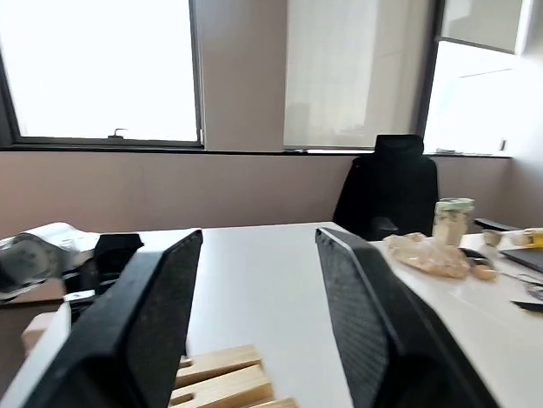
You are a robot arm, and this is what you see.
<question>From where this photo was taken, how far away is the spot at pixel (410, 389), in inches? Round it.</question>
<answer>2in</answer>
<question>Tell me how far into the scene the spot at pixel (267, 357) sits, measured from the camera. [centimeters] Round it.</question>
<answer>36cm</answer>
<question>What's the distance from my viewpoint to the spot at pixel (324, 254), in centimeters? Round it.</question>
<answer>9cm</answer>
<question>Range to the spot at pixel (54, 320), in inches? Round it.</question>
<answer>17in</answer>
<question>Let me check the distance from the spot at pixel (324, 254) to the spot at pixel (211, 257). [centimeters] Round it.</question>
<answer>59cm</answer>
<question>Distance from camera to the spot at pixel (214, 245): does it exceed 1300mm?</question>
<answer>no</answer>
